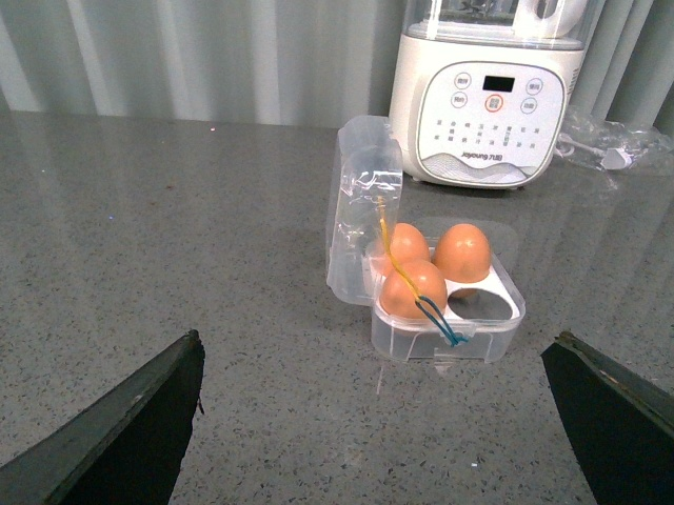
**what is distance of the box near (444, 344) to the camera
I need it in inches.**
10.8 inches

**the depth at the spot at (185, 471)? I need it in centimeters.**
21.1 centimeters

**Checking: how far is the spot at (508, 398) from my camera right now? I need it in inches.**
10.3 inches

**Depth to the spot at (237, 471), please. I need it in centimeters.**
21.2 centimeters

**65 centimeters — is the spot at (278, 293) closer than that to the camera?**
Yes

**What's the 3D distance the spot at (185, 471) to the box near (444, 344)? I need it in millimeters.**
168 millimeters

